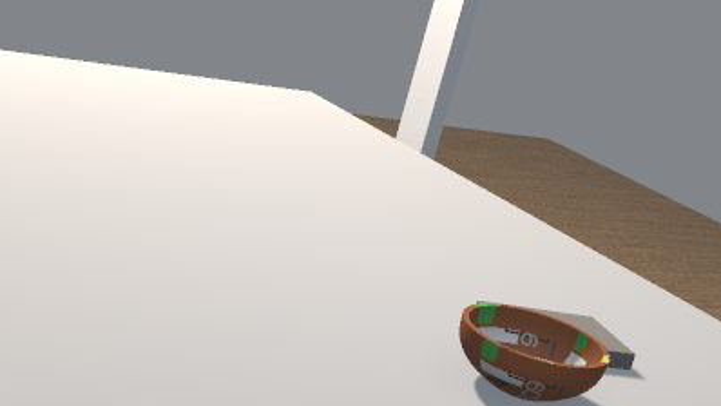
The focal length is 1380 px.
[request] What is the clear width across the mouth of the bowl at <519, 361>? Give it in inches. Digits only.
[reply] 4
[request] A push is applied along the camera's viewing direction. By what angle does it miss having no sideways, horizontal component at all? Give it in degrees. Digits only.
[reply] 76
